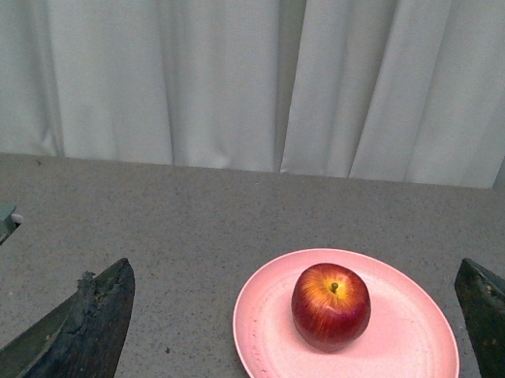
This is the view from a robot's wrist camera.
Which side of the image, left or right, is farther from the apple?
left
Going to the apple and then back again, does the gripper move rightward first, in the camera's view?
yes
